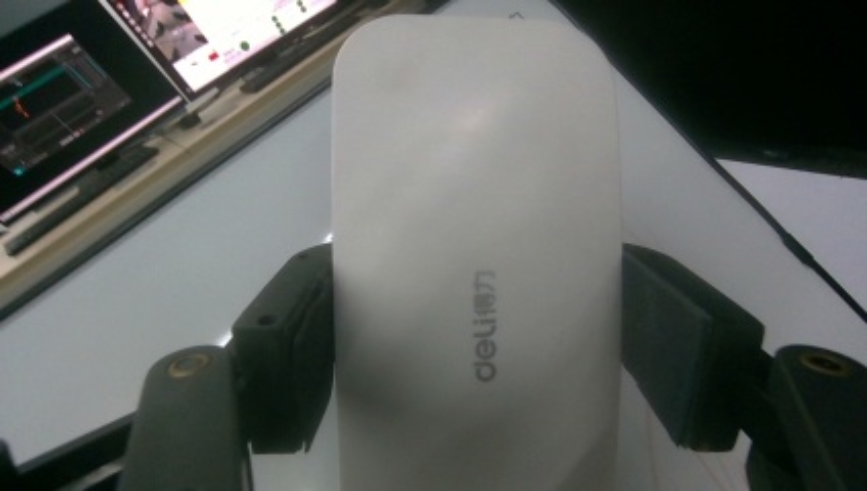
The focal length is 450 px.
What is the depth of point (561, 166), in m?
0.09
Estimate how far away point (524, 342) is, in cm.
8.8
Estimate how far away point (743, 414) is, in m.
0.07
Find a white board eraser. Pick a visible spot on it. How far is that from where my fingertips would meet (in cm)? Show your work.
Where the fingertips would meet: at (471, 275), depth ≈ 11.4 cm
White board eraser: at (477, 170), depth ≈ 8.9 cm
Forward = object depth - fingertip depth = 8.9 - 11.4 = -2.5 cm
Right of the fingertips ≈ -0.1 cm
Down from the fingertips ≈ -2.3 cm
Total distance = √(forward² + right² + down²) = √((-2.5)² + (-0.1)² + (-2.3)²) = 3.4 cm
